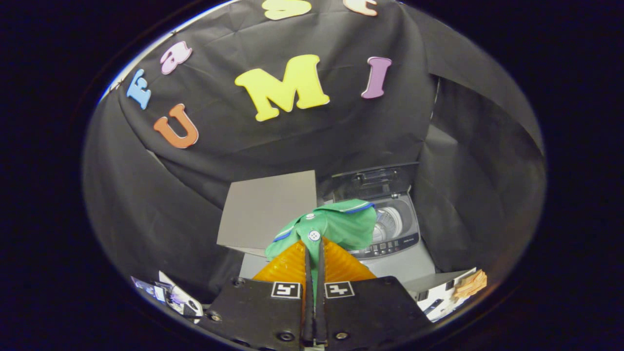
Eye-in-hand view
The Euclidean distance from the green shirt seen at [336, 226] to the washing machine seen at [390, 234] measures 724mm.
Comparing the spot at [398, 89] and the green shirt seen at [336, 226], the more distant object is the spot at [398, 89].
The camera depth at the washing machine seen at [390, 234] is 697mm.
The spot at [386, 221] lies at roughly 752mm from the camera.
The depth of the spot at [280, 134] exceeds that of the spot at [340, 102] by 138mm.
Measured point to point, the spot at [386, 221] and the spot at [340, 102] are 737mm apart.
